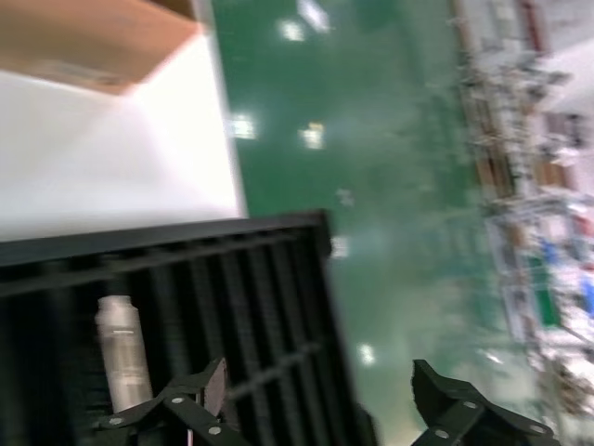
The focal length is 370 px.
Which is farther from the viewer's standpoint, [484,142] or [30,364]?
[484,142]

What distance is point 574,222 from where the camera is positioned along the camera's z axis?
5.260 m

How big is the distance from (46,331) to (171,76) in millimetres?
388

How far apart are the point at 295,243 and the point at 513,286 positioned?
6.236 metres

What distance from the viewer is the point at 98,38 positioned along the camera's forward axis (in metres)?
0.325

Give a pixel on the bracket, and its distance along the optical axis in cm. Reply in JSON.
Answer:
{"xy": [122, 348], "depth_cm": 24.1}

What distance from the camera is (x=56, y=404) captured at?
239 millimetres

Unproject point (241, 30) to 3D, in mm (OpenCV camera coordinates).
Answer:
(-294, -1000, 1851)

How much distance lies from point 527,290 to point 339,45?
486.2 cm

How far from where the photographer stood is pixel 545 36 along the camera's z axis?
17.432ft

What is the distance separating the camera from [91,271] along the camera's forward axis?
264 millimetres

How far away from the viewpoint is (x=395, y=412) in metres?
2.435

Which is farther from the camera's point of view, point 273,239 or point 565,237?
point 565,237

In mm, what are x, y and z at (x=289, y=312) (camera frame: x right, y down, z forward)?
(-12, 101, 422)

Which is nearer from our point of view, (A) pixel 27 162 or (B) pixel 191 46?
(A) pixel 27 162

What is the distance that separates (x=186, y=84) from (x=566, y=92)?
6464 mm

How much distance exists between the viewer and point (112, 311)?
24.4 cm

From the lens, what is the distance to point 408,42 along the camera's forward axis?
3995 millimetres
